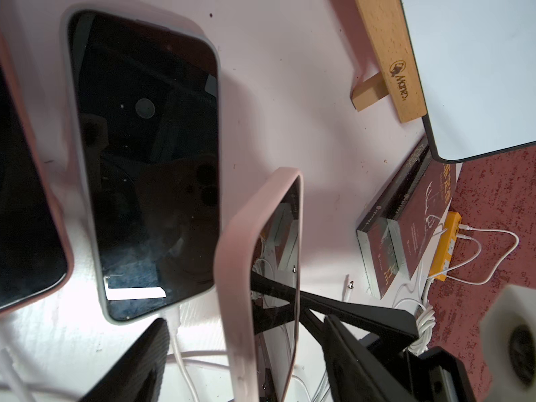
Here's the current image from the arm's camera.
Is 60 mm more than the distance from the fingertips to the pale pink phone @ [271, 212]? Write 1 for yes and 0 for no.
1

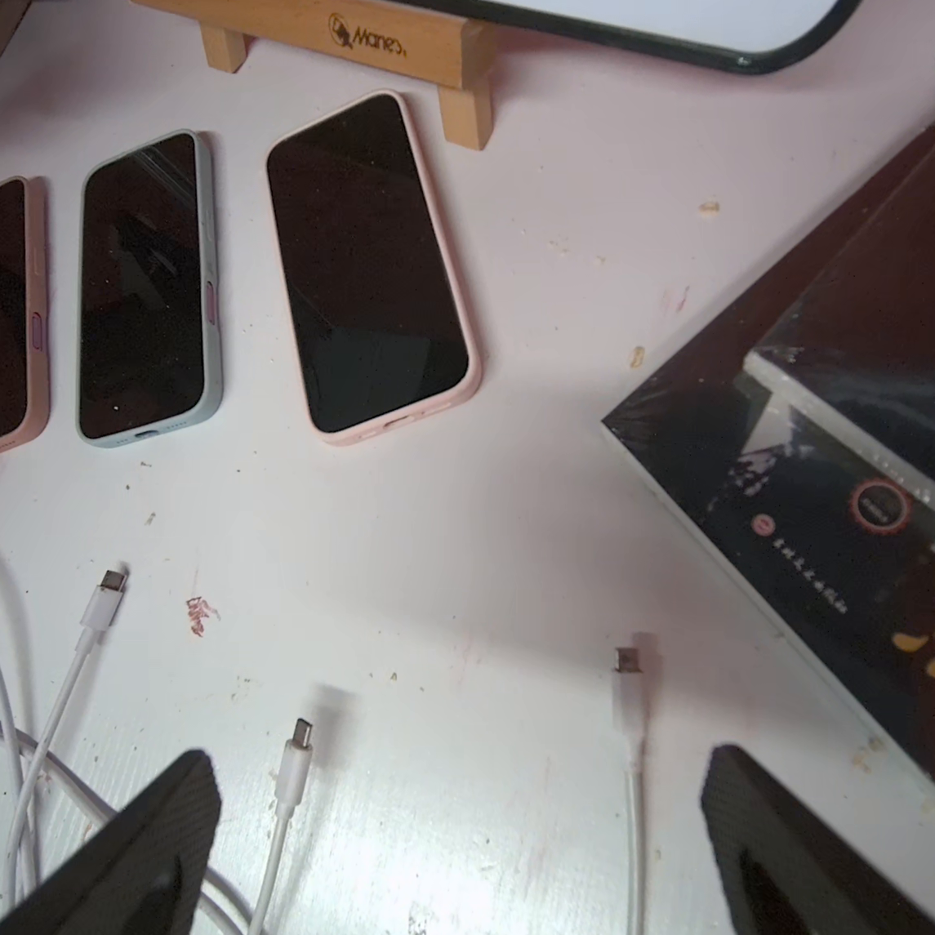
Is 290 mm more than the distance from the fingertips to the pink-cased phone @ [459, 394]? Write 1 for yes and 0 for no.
1

